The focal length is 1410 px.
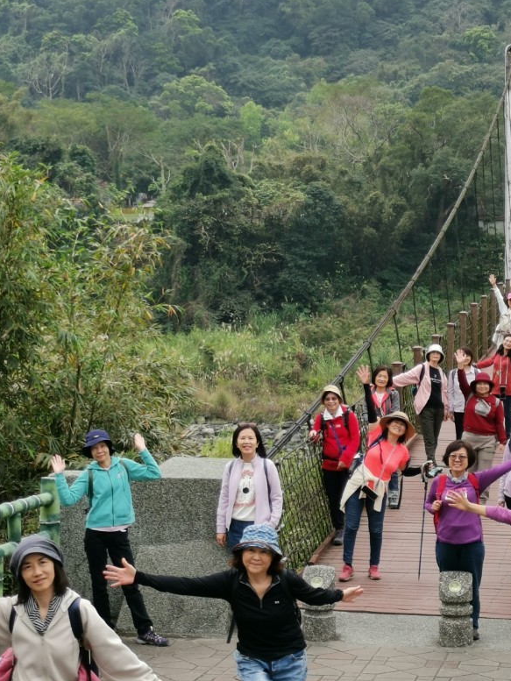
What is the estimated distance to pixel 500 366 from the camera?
10214 millimetres

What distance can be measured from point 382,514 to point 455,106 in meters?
35.5

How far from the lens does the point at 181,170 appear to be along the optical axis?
3993cm

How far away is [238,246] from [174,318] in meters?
2.81

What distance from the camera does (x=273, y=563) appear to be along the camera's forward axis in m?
4.84

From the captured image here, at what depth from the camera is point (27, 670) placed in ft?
13.6

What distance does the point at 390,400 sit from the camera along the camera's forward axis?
894 cm

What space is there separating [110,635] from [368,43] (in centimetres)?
7697

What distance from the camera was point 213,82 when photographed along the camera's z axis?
73264 millimetres

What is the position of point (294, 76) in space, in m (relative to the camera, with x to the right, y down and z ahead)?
(2.02, -13.90, 74.05)

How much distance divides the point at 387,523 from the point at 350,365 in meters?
1.19

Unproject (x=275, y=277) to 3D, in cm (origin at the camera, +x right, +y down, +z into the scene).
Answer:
(55, -171, 3838)

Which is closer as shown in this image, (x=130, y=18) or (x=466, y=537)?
(x=466, y=537)

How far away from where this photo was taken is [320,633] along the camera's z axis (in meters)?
6.88

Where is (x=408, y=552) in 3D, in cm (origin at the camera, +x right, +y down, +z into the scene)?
(90, 125, 839)

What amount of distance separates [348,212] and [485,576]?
32702mm

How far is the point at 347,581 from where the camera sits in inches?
306

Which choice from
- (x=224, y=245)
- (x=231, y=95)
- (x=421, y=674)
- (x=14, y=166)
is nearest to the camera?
(x=421, y=674)

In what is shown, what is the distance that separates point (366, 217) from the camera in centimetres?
4053

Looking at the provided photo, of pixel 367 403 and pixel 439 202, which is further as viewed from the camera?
pixel 439 202

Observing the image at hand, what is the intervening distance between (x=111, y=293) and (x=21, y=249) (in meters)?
2.16

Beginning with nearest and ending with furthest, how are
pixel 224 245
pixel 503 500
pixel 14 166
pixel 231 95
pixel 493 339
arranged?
pixel 503 500
pixel 14 166
pixel 493 339
pixel 224 245
pixel 231 95

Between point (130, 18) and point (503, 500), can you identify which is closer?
point (503, 500)
